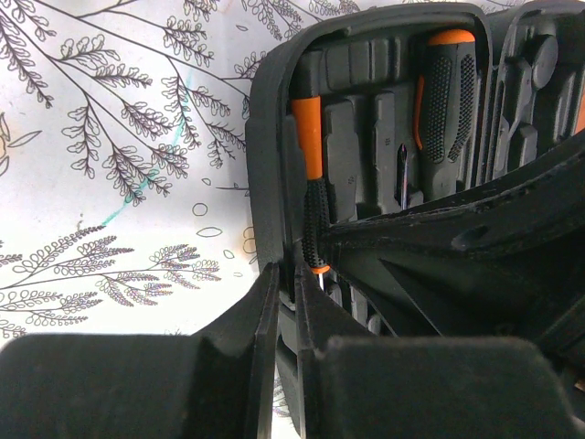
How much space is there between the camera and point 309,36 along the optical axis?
115 millimetres

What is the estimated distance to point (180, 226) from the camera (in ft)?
0.46

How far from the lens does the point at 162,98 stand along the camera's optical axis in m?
0.12

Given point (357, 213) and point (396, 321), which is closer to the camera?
point (396, 321)

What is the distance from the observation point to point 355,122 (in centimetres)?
15.3

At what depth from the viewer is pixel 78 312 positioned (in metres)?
0.13

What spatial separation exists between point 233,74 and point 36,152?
72mm

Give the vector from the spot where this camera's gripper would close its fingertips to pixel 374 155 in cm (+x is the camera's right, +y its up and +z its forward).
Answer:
(4.0, 4.9, 1.2)

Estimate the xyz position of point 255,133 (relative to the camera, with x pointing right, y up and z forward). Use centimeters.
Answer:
(-1.4, 3.2, 12.7)

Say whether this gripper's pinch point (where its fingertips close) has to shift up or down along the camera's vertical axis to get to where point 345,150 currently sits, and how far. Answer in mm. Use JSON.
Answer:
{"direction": "up", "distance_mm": 49}

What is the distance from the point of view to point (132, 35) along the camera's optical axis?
113 millimetres

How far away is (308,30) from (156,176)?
0.07 metres

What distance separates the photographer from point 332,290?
173mm

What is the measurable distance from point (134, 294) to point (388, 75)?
152mm

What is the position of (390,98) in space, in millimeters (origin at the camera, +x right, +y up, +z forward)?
(43, 56, 158)

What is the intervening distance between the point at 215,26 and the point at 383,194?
0.334 feet

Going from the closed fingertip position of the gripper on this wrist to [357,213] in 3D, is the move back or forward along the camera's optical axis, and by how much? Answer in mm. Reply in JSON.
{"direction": "forward", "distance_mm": 30}

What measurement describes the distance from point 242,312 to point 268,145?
5.9cm

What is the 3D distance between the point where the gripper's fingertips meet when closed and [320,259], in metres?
0.02

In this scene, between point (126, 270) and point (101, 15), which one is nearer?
point (101, 15)

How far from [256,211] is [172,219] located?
33 millimetres

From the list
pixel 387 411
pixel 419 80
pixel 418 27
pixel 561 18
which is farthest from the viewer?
pixel 561 18

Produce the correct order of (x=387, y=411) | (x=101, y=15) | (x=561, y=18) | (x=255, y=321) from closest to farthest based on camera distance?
(x=387, y=411) < (x=255, y=321) < (x=101, y=15) < (x=561, y=18)

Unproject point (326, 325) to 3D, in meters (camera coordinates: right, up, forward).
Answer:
(0.007, -0.023, 0.082)

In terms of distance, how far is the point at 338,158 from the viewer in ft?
0.48

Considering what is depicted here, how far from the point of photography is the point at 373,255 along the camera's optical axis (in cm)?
12.5
